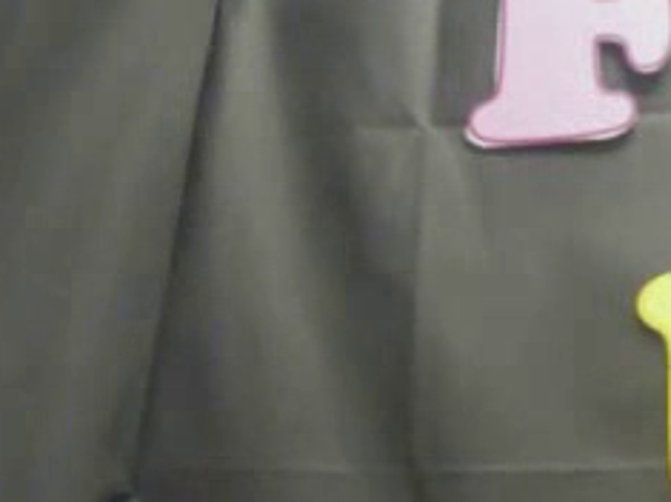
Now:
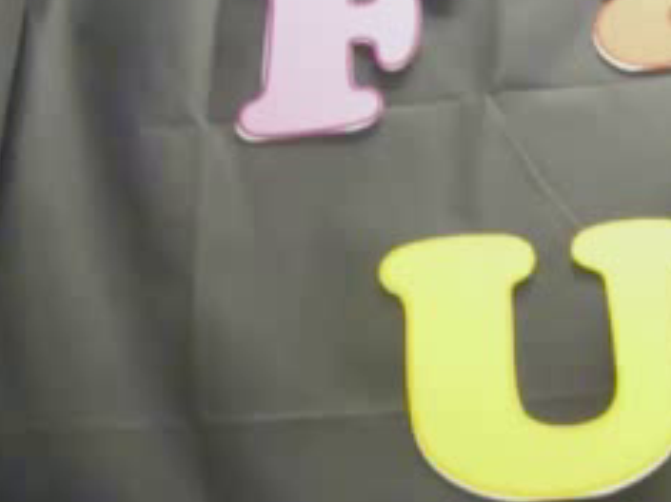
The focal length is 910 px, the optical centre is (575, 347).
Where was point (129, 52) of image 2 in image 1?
[339, 46]
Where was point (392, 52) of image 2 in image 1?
[645, 53]
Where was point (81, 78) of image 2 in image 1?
[283, 73]
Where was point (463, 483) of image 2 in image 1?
out of view
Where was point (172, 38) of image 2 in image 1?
[389, 32]
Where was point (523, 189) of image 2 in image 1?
out of view
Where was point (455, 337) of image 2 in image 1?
out of view
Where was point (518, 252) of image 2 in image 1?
out of view
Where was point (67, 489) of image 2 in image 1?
out of view
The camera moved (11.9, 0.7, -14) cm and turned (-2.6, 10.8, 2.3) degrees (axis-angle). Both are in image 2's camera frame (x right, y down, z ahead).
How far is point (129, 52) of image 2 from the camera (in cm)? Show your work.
In image 1: (339, 46)
Lens distortion: too large to triangulate
Estimated depth ≈ 114.1 cm
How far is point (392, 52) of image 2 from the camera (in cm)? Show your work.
In image 1: (645, 53)
Lens distortion: too large to triangulate
Estimated depth ≈ 112.8 cm
